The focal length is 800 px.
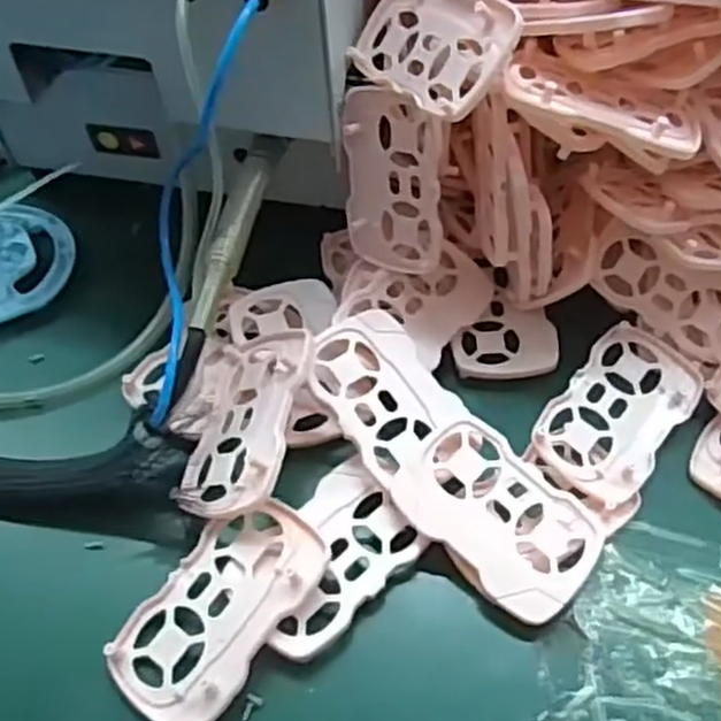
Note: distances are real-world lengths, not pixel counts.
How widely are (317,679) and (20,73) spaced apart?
1.029 ft

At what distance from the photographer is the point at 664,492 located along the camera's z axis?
362mm

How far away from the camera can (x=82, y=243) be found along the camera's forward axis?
480 mm

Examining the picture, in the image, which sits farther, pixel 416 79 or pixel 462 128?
pixel 462 128

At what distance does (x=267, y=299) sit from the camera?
1.393 feet

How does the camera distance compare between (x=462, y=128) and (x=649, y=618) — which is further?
(x=462, y=128)

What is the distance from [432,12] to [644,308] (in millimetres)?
177

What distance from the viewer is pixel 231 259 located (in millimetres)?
377

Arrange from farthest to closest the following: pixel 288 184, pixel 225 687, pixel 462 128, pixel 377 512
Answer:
pixel 288 184, pixel 462 128, pixel 377 512, pixel 225 687

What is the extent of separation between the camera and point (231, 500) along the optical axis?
0.345 m

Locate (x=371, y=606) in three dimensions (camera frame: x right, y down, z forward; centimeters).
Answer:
(0.6, 10.3, 34.5)

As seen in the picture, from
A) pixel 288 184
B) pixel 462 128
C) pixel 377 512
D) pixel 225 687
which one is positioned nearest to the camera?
pixel 225 687

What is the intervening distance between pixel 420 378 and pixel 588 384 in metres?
0.082

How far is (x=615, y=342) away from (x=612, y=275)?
3.4 centimetres

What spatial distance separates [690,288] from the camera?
392 mm

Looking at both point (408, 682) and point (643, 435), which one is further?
point (643, 435)

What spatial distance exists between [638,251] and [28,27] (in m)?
0.312

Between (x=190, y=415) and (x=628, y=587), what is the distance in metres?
0.210

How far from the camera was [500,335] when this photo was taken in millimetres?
413

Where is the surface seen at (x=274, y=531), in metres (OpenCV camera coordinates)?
(-0.035, 0.071, 0.346)

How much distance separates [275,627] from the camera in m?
0.325

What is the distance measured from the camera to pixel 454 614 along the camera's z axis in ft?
1.115

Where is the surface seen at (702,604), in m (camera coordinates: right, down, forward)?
(0.145, 0.104, 0.332)
